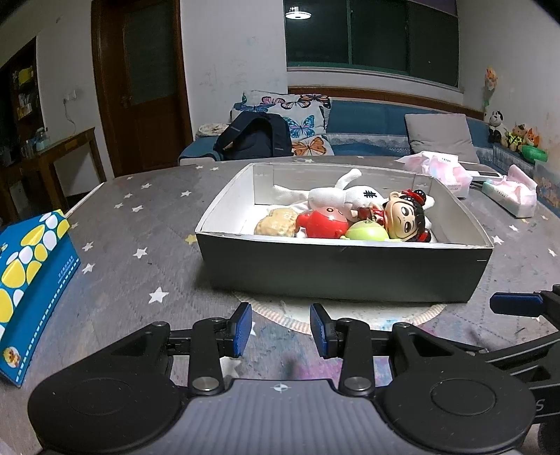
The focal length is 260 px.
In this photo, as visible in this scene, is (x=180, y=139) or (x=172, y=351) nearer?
(x=172, y=351)

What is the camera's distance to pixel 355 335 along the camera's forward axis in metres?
0.091

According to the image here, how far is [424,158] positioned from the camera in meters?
0.390

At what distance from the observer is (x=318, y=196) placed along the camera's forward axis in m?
0.344

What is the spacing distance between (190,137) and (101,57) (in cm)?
120.2

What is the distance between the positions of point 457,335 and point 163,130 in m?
2.504

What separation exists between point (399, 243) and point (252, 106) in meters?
1.682

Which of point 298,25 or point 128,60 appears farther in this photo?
point 298,25

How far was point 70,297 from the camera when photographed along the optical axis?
25.0 cm

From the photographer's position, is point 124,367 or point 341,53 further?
point 341,53

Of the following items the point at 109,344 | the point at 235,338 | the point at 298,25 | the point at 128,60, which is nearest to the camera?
the point at 235,338

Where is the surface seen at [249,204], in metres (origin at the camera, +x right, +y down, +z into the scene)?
(-0.049, -0.062, 0.381)

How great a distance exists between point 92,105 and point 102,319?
244.6 cm

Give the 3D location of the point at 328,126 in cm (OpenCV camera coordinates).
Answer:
(34.1, -87.8, 174.0)

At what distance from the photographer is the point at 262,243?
0.212 metres

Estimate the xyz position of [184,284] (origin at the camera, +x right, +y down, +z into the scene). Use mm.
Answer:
(-108, 42, 272)

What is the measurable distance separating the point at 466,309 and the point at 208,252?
0.888ft

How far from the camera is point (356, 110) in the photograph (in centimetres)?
170.1

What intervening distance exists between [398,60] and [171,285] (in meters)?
3.047

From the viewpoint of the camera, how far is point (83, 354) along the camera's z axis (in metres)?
0.188

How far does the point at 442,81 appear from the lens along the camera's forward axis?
2.113 metres

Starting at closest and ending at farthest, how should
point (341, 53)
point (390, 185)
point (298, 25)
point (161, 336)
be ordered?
point (161, 336) < point (390, 185) < point (298, 25) < point (341, 53)

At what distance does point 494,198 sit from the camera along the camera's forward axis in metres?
0.417
